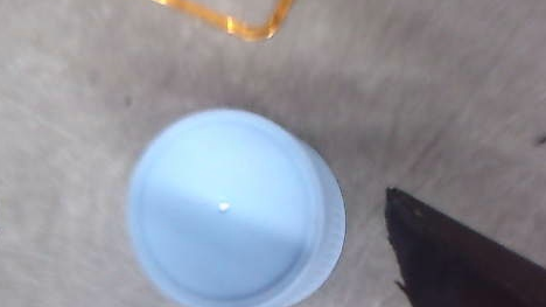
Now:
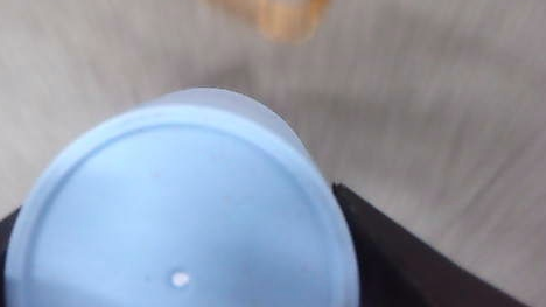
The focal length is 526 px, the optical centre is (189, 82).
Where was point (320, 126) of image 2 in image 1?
[283, 112]
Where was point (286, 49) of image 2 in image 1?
[253, 51]
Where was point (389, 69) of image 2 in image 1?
[337, 64]
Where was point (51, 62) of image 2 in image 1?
[50, 68]
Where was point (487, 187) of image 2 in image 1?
[422, 156]
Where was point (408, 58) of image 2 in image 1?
[353, 55]
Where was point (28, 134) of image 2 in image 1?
[27, 131]
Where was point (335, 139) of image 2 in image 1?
[296, 122]
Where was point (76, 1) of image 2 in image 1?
[74, 17]
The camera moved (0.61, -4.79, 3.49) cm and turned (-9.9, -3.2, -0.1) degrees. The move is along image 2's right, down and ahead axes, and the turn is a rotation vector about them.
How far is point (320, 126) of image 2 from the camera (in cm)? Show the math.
In image 1: (283, 112)
Lens distortion: small
Corrected for the turn = (283, 112) rotated by (9.9, 3.2, 0.1) degrees = (314, 21)
Parallax in y = 21 - 126 = -105 px
Pixels from centre = 21 - 82 = -61 px
Depth = (focal length × move down - pixels from centre × move ahead) / parallax = (526 × (-4.79) - (-61) × 3.49) / (-105) = (-2519.54 - (-212.89)) / (-105) = -2306.65 / (-105) = 22.0 cm
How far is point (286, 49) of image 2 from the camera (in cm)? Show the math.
In image 1: (253, 51)
Lens distortion: small
Corrected for the turn = (253, 51) rotated by (9.9, 3.2, 0.1) degrees = (285, -43)
Parallax in y = -43 - 49 = -92 px
Pixels from centre = -43 - 82 = -125 px
Depth = (focal length × move down - pixels from centre × move ahead) / parallax = (526 × (-4.79) - (-125) × 3.49) / (-92) = (-2519.54 - (-436.25)) / (-92) = -2083.29 / (-92) = 22.6 cm
